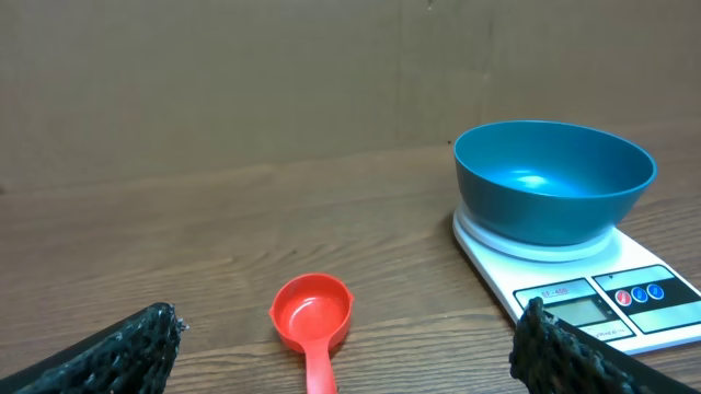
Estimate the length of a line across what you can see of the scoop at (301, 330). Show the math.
Physical size ~ 5.6 cm
Endpoints: (275, 326), (343, 338)
Apparent size = sqrt((343 - 275)**2 + (338 - 326)**2) = 69 px
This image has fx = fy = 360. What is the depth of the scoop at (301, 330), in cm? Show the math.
Depth = focal length * physical size / apparent size = 360 * 5.6 / 69 = 29.2 cm
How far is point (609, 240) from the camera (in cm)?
33.0
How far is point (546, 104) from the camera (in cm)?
62.9
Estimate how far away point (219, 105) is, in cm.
55.6
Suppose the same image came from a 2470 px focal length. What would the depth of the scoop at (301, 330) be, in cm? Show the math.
Depth = focal length * physical size / apparent size = 2470 * 5.6 / 69 = 200.5 cm
